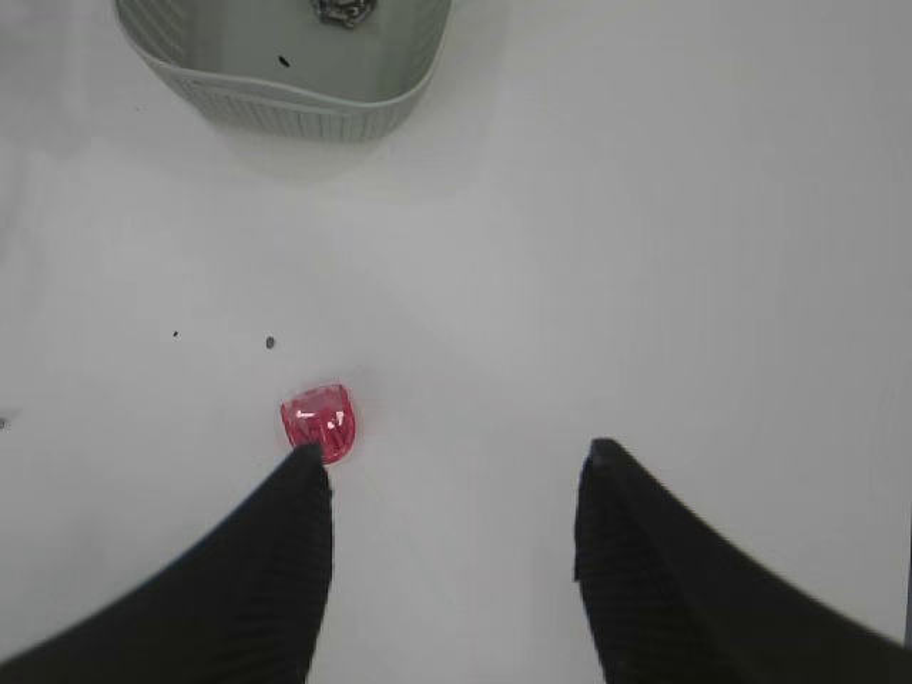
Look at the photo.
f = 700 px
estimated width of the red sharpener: 4cm
